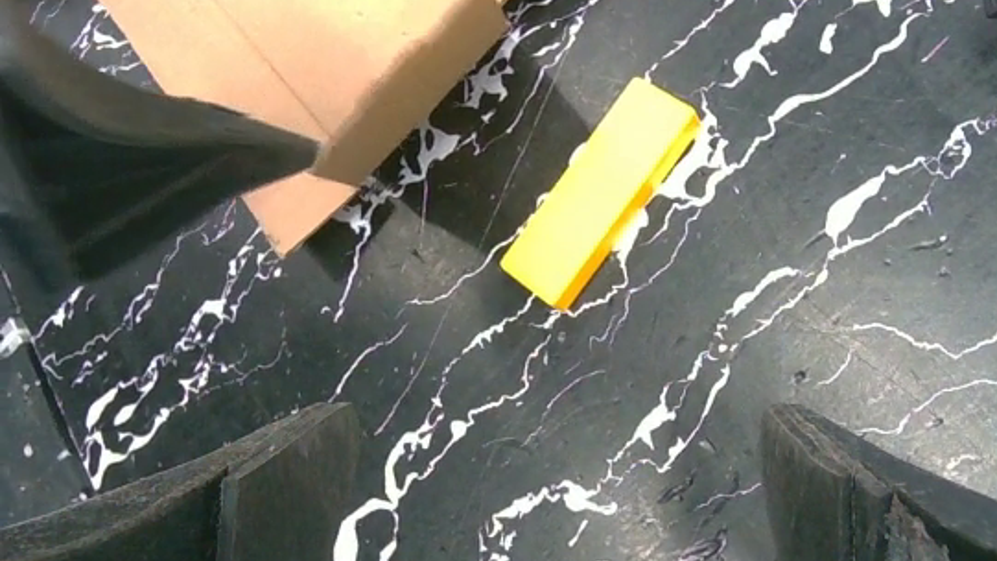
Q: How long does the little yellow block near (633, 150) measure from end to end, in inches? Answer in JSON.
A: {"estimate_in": 3.4}
